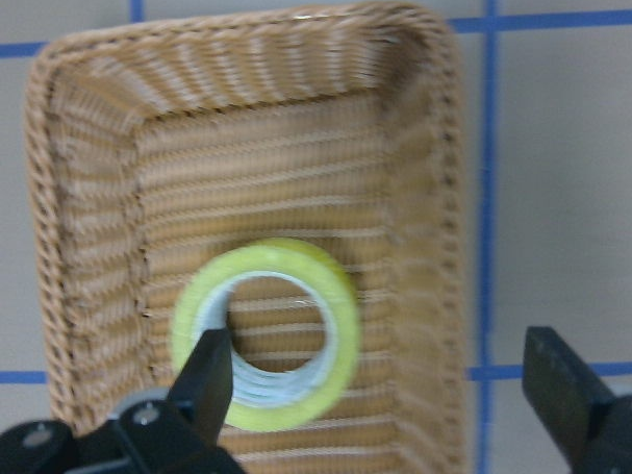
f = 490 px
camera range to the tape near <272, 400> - 11.5 in
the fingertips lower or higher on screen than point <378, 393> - Higher
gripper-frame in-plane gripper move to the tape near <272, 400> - Left: 2.2 in and down: 3.7 in
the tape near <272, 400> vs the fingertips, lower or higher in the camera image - Lower
